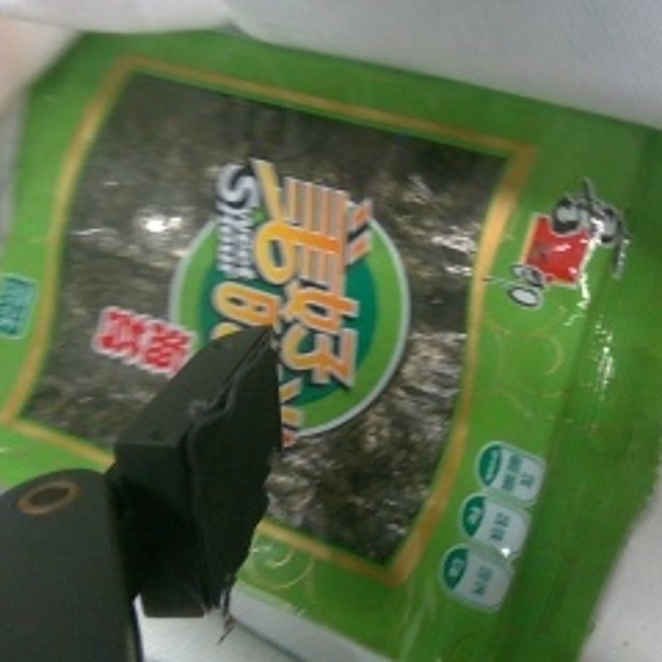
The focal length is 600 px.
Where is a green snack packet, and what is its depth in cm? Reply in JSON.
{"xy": [462, 233], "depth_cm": 11.4}
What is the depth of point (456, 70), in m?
0.111
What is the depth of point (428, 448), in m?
0.112
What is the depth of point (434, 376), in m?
0.114
